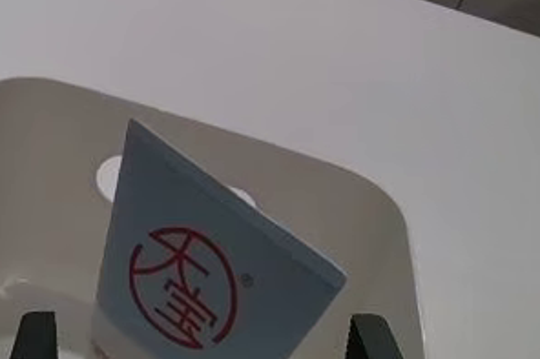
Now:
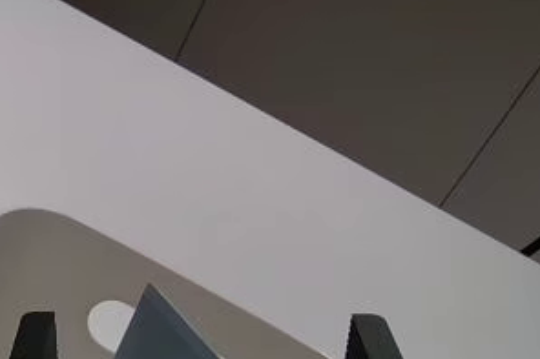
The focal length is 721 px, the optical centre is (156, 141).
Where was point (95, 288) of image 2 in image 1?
[96, 146]
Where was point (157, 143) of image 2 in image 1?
out of view
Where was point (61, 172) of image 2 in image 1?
[51, 45]
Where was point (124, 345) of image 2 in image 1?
[119, 194]
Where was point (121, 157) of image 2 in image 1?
[111, 19]
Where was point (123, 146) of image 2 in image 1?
[111, 8]
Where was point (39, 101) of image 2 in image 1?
out of view
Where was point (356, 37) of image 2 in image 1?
out of view
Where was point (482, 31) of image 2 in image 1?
out of view
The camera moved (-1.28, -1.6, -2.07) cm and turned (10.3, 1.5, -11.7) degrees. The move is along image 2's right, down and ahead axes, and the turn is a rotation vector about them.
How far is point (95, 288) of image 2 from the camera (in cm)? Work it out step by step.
Same point in image 1: (96, 146)
Lens distortion: small
Corrected for the turn = (96, 146) rotated by (-10.3, -1.5, 11.7) degrees = (63, 262)
Shift in x = 63 − 95 = -32 px
Pixels from centre = 63 − 156 = -93 px
Depth = (focal length × move right − pixels from centre × move ahead) ÷ shift = (721 × (-1.28) − (-93) × (-2.07)) ÷ (-32) = (-922.88 − 192.51) ÷ (-32) = -1115.39 ÷ (-32) = 34.9 cm
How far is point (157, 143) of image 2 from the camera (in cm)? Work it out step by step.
Same point in image 1: out of view, so can't triangulate
Depth ≈ 72.4 cm
